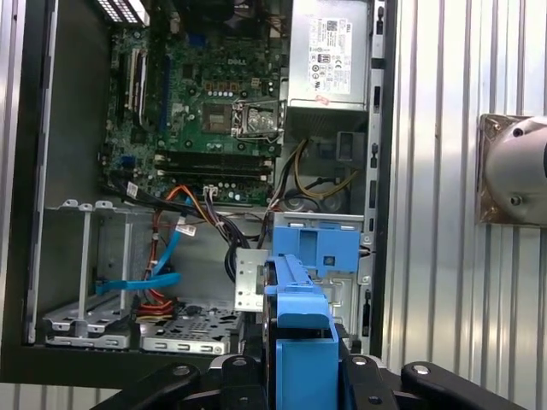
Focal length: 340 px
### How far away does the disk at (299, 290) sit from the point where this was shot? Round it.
14 centimeters.

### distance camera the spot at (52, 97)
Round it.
33 centimeters.

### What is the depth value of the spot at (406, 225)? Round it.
49 centimeters.

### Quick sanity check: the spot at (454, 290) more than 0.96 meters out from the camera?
No.

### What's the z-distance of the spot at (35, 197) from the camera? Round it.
32 centimeters.

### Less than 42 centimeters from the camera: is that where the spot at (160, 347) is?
Yes.

